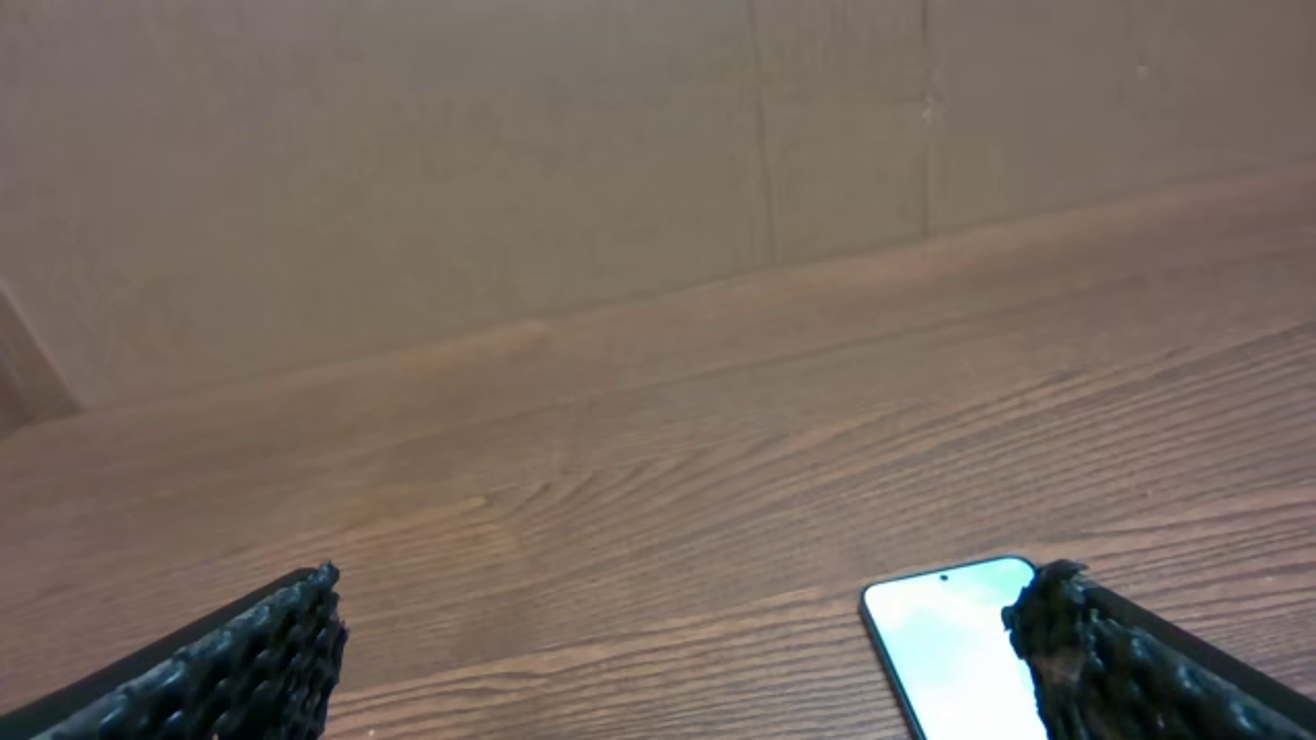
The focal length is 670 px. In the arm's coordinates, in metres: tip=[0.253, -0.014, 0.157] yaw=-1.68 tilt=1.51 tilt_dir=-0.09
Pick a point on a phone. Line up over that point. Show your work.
Phone: at (957, 671)
Spot straight below the gripper: below the image
Error right in the image ≈ 0.089 m
Error up in the image ≈ 0.098 m
Image right, in the arm's axes = (cos(yaw), sin(yaw)) = (cos(-1.68), sin(-1.68)) = (-0.109, -0.994)
Image up, in the arm's axes = (-sin(yaw), cos(yaw)) = (0.994, -0.109)
Move = error right × image right + error up × image up = 0.089 × (-0.109, -0.994) + 0.098 × (0.994, -0.109) = (0.088, -0.099) m
Target = tip + move = (0.253, -0.014) + (0.088, -0.099) = (0.341, -0.113) m
Distance to move = √(0.088² + (-0.099)²) = 0.132 m
Lined up already (within 0.02 m)? 0.132 ≥ 0.02, so no
